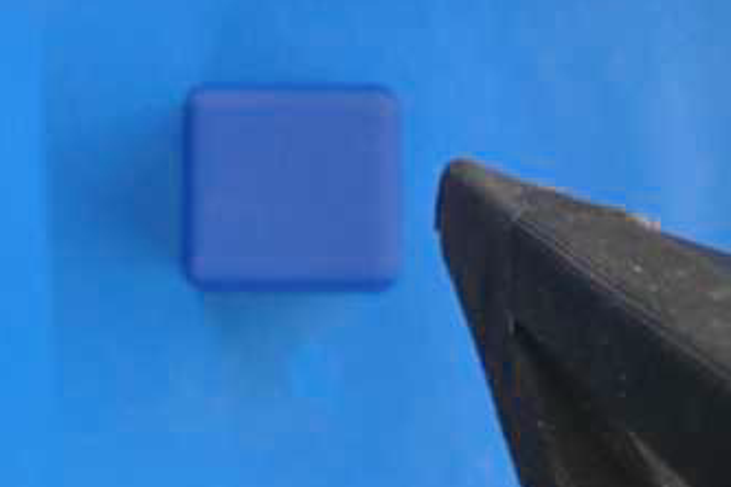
Question: How wide is the blue block from the gripper's point of view? Measure in m. Digits only.
Answer: 0.040

Question: Say the depth of the blue block. Measure in m. Digits only.
Answer: 0.260

